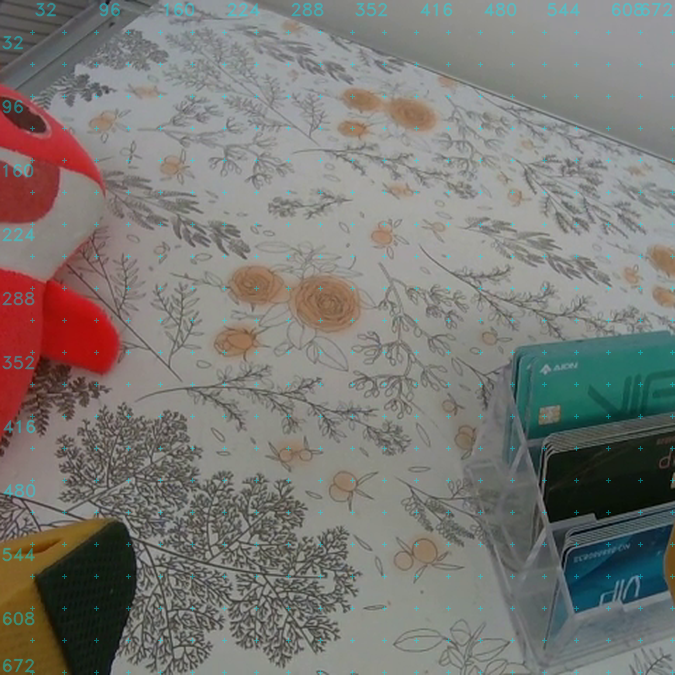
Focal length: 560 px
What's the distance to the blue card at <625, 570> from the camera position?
About 22.7 centimeters

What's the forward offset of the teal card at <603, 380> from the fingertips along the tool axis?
About 14.8 centimeters

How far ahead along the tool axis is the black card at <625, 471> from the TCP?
About 12.2 centimeters

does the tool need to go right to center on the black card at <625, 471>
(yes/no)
Yes

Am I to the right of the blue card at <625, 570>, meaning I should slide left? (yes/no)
No

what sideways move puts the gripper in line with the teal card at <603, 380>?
Right by 9.4 centimeters

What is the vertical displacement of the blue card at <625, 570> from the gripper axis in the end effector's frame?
Down by 11.3 centimeters

